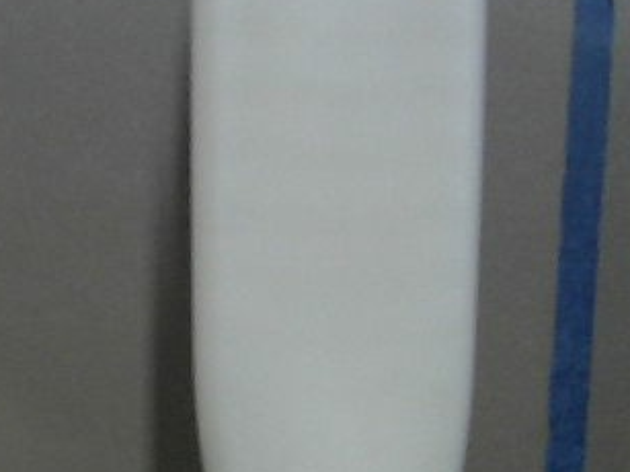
Operator: Estimate the true distance between pixel 128,380 and pixel 216,442.
a. 9.9 cm
b. 6.9 cm
c. 4.8 cm
d. 14.1 cm
Robot: d
Operator: Pixel 185,19 or pixel 269,105, which one's closer?
a. pixel 269,105
b. pixel 185,19
Robot: a
Operator: Checking: how far is pixel 128,380 from my camera right now?
a. 17.2 cm
b. 25.0 cm
c. 36.3 cm
Robot: b
Operator: Would you say pixel 216,442 sits under 16 cm away from the camera?
a. Yes
b. No
Robot: a
Operator: what depth is pixel 132,122 at
a. 16.3 cm
b. 25.0 cm
Robot: b
Operator: What's the distance from my viewpoint to pixel 479,349?
a. 49.0 cm
b. 24.6 cm
Robot: b
